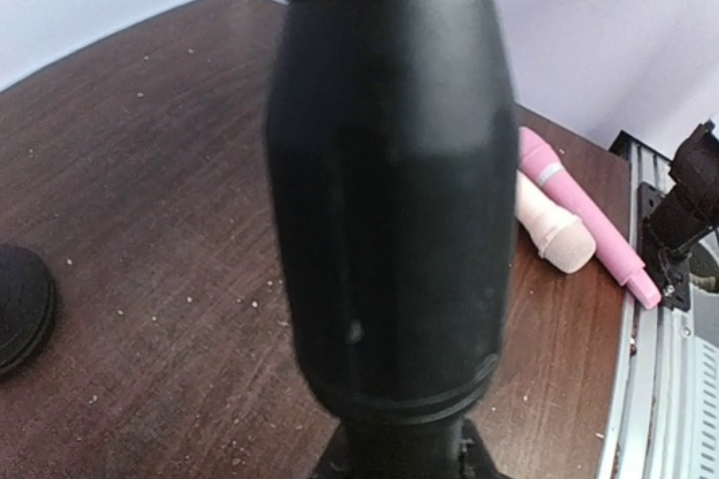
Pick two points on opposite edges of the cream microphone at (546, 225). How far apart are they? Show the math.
Real size ≈ 4.0 cm
Opposite edges: (533, 242), (561, 207)
Size in pixels = sqrt((561 - 533)^2 + (242 - 207)^2) = 45 px
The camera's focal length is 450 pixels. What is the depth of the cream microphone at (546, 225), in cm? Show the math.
Distance = focal length * real size / size in pixels = 450 * 4.0 / 45 = 40.0 cm
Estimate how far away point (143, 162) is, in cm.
36.6
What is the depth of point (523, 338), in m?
0.339
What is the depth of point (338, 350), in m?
0.053
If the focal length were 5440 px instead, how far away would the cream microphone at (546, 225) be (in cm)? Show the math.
Distance = focal length * real size / size in pixels = 5440 * 4.0 / 45 = 483.6 cm
